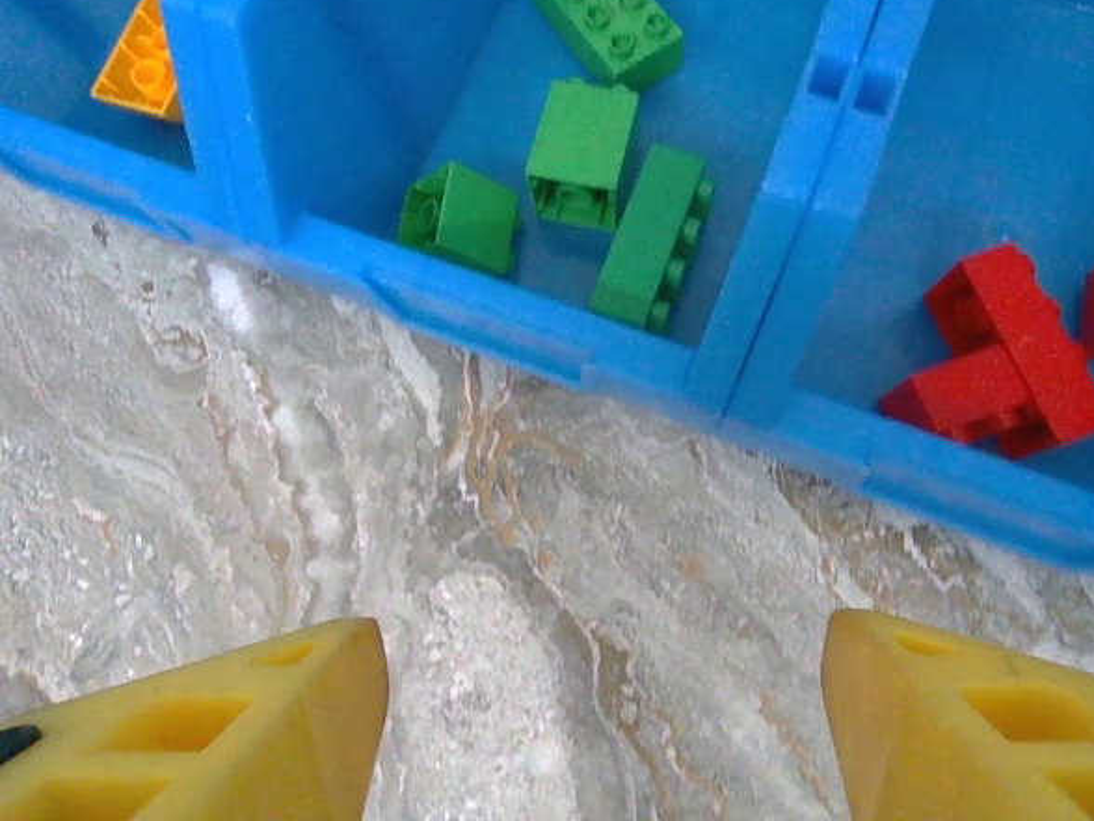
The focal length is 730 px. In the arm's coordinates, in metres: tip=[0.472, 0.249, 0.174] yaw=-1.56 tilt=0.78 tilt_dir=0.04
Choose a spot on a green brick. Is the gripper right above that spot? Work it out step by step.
Green brick: at (605, 15)
Where the gripper would land: (622, 638)
Offset right in the image ≈ 0.001 m
Offset up in the image ≈ 0.221 m
Image right, in the arm's axes = (cos(yaw), sin(yaw)) = (cos(-1.56), sin(-1.56)) = (0.011, -1.000)
Image up, in the arm's axes = (-sin(yaw), cos(yaw)) = (1.000, 0.011)
Move = offset right × image right + offset up × image up = 0.001 × (0.011, -1.000) + 0.221 × (1.000, 0.011) = (0.221, 0.001) m
Target = tip + move = (0.472, 0.249) + (0.221, 0.001) = (0.693, 0.250) m
Length of the move = √(0.221² + 0.001²) = 0.221 m
Lined up (within 0.02 m)? 0.221 ≥ 0.02, so no
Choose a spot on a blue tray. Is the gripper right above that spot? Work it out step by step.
Blue tray: at (1035, 133)
Where the gripper would land: (622, 638)
Offset right in the image ≈ 0.164 m
Offset up in the image ≈ 0.178 m
Image right, in the arm's axes = (cos(yaw), sin(yaw)) = (cos(-1.56), sin(-1.56)) = (0.011, -1.000)
Image up, in the arm's axes = (-sin(yaw), cos(yaw)) = (1.000, 0.011)
Move = offset right × image right + offset up × image up = 0.164 × (0.011, -1.000) + 0.178 × (1.000, 0.011) = (0.180, -0.162) m
Target = tip + move = (0.472, 0.249) + (0.180, -0.162) = (0.652, 0.087) m
Length of the move = √(0.180² + (-0.162)²) = 0.242 m
Lined up (within 0.02 m)? 0.242 ≥ 0.02, so no
